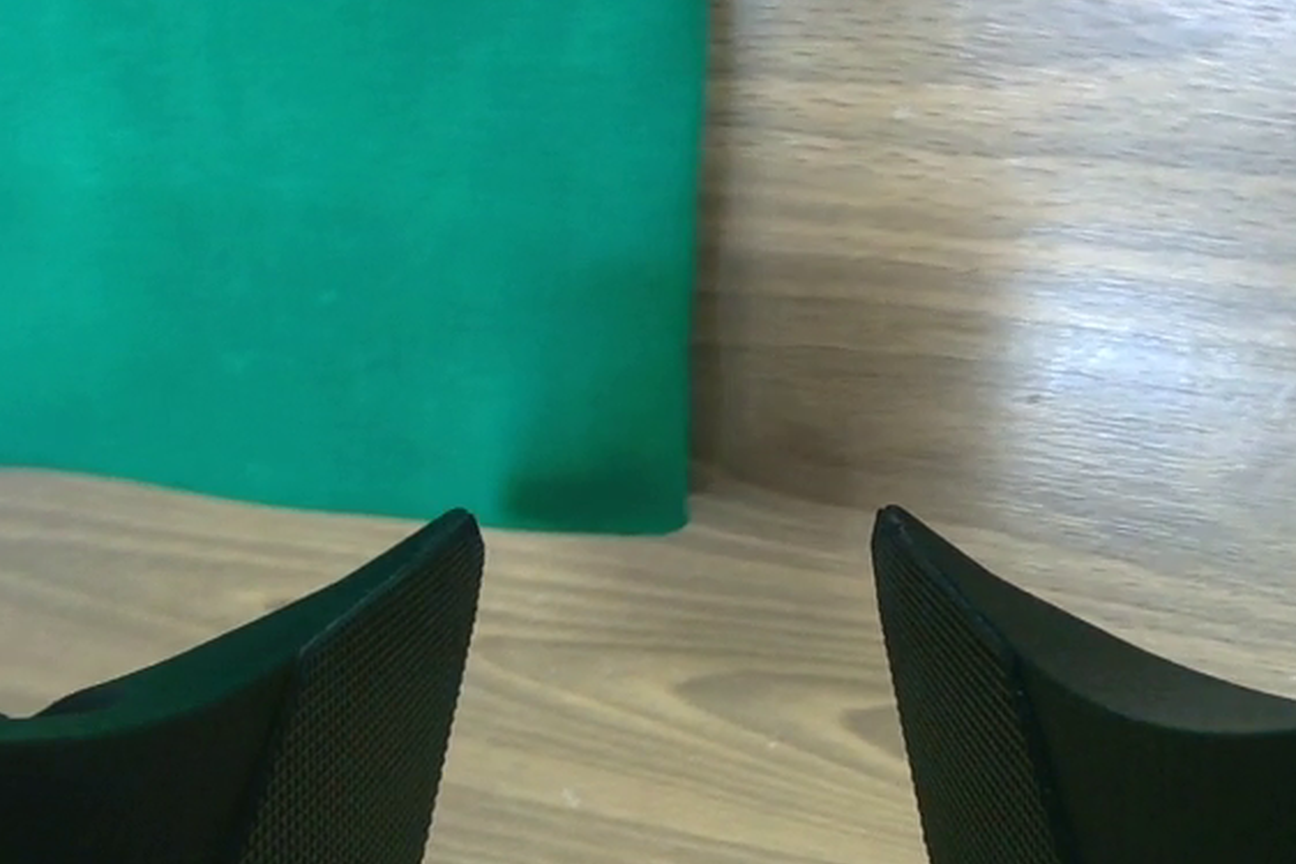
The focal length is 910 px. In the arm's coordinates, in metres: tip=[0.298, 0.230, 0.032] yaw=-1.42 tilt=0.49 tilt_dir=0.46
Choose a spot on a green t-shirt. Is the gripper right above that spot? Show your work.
Green t-shirt: pixel (330, 178)
Where the gripper would land: (690, 480)
Gap right in the image ≈ -0.060 m
Gap up in the image ≈ 0.054 m
Image right, in the arm's axes = (cos(yaw), sin(yaw)) = (cos(-1.42), sin(-1.42)) = (0.150, -0.989)
Image up, in the arm's axes = (-sin(yaw), cos(yaw)) = (0.989, 0.150)
Move = gap right · image right + gap up · image up = -0.060 · (0.150, -0.989) + 0.054 · (0.989, 0.150) = (0.044, 0.067) m
Goal = tip + move = (0.298, 0.230) + (0.044, 0.067) = (0.342, 0.297) m
Length of the move = √(0.044² + 0.067²) = 0.080 m
Lined up (within 0.02 m)? 0.080 ≥ 0.02, so no
